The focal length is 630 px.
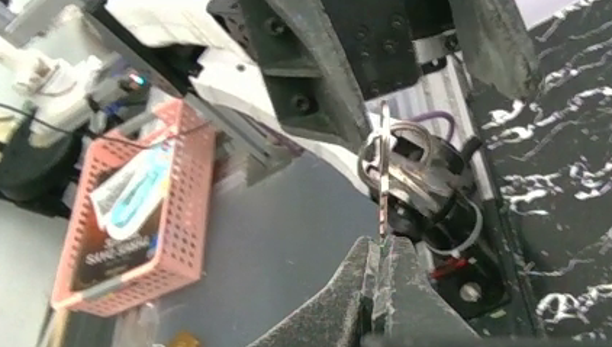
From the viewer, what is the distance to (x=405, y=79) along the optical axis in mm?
249

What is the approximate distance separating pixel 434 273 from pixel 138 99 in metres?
0.953

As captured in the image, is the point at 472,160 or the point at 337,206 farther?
the point at 337,206

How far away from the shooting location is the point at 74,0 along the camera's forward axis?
0.767 metres

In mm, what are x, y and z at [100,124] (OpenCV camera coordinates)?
(-435, -107, 1456)

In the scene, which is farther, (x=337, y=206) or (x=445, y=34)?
(x=337, y=206)

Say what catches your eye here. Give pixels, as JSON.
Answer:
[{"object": "key", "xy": [382, 217]}]

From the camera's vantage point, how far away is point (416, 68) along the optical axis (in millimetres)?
249

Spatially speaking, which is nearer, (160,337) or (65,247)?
(160,337)

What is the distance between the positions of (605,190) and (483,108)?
20.7 cm

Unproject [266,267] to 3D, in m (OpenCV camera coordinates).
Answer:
(-0.047, 0.120, 0.820)

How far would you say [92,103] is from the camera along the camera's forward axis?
1.419m

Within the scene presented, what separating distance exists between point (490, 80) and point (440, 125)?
0.555 meters

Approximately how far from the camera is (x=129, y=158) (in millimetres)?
1056

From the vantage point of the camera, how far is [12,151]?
1.700m

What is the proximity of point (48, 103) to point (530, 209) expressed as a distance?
3.809 ft

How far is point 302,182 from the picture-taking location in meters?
0.877

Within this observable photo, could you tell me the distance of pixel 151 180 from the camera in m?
0.970
